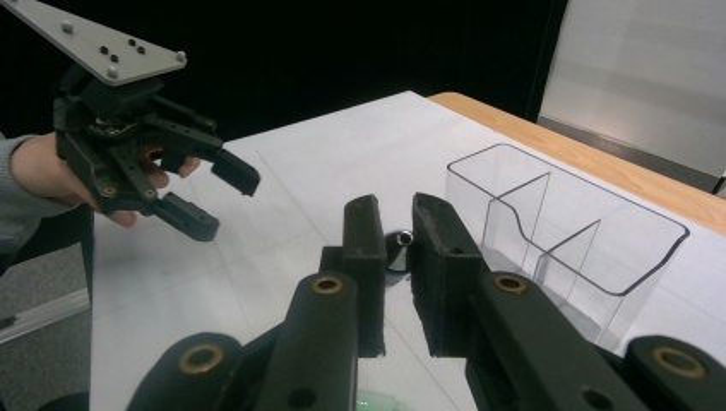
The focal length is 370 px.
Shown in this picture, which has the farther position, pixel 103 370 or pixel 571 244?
pixel 103 370

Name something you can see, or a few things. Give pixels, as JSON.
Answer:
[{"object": "transparent walls", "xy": [565, 232]}]

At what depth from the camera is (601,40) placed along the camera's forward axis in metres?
1.508

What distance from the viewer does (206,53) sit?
0.959m

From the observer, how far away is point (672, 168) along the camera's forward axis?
146.4 cm

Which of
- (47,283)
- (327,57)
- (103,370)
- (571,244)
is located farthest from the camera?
(47,283)

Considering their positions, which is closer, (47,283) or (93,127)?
(93,127)

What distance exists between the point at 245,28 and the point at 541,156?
85.3cm

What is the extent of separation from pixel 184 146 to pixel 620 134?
5.968 feet

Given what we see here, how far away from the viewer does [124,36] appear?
0.766 ft

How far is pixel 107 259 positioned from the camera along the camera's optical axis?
35.1 centimetres

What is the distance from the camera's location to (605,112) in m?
1.607

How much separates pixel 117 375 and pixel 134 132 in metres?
0.170

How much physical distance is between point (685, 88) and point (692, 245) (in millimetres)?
1424

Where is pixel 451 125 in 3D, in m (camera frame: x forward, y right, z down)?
(0.540, 0.129, -0.115)

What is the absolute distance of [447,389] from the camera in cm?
23.5

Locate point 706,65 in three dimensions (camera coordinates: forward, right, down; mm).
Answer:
(1272, 1182, -477)

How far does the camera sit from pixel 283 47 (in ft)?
3.490
